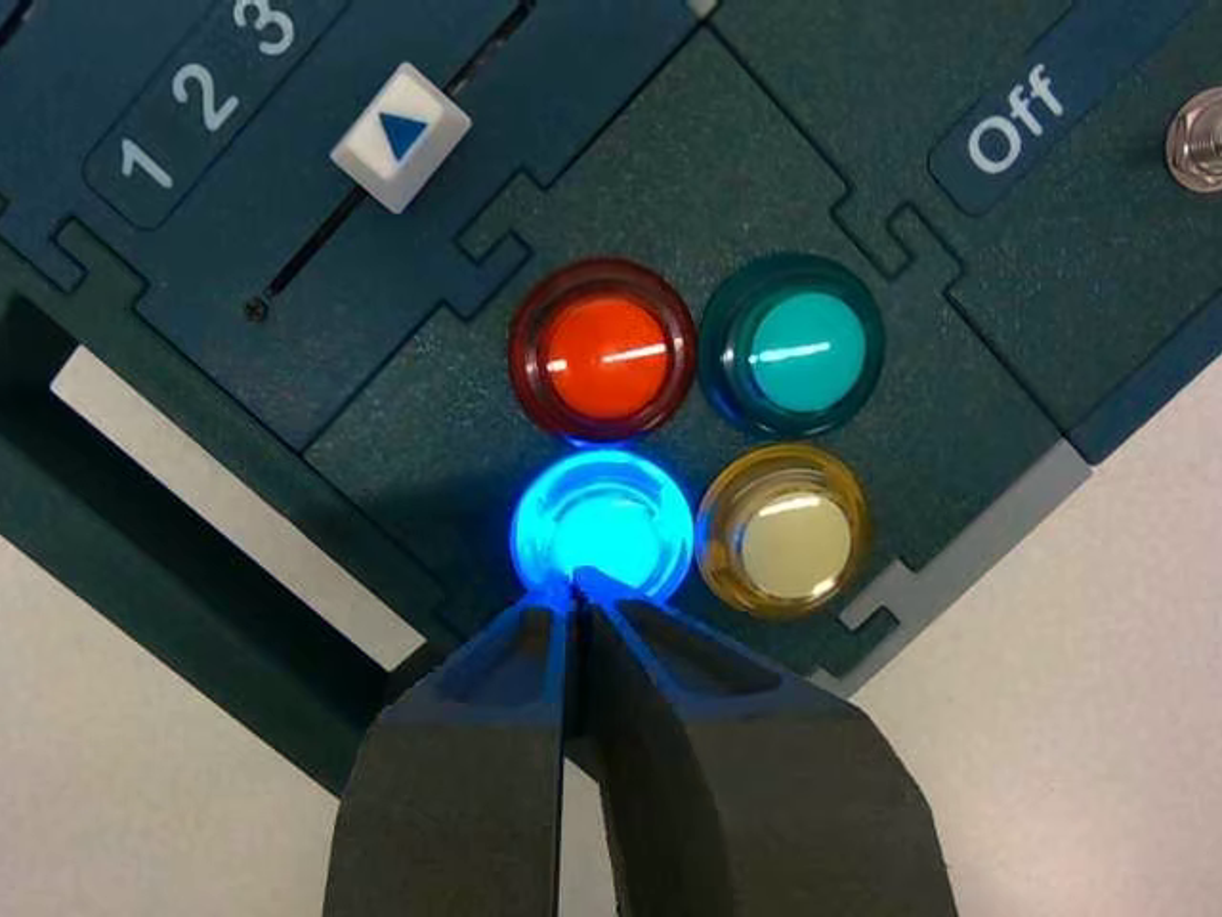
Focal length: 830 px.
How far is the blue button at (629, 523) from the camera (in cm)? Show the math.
Real span ≈ 3.2 cm
Opposite edges: (512, 514), (693, 529)
Span in pixels = √((693 - 512)² + (529 - 514)²) = 182 px
Depth = focal length × real span / span in pixels = 830 × 3.2 / 182 = 14.6 cm
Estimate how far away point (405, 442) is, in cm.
14.8
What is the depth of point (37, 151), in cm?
13.4
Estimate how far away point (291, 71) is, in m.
0.134
